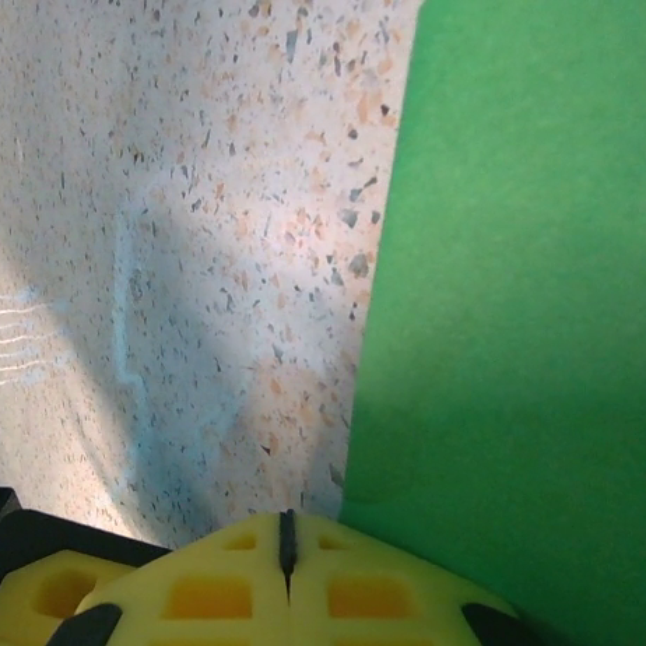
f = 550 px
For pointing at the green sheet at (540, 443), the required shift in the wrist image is up.
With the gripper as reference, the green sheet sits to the right.
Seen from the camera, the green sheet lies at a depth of 5.9 cm.
